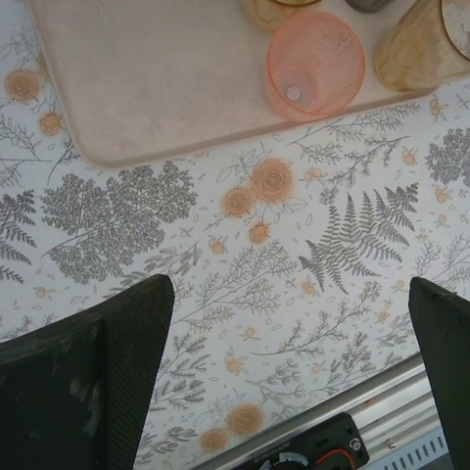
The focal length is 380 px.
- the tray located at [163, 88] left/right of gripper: Left
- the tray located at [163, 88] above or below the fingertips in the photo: Above
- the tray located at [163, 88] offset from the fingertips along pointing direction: 25.9 centimeters
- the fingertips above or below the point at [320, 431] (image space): Above
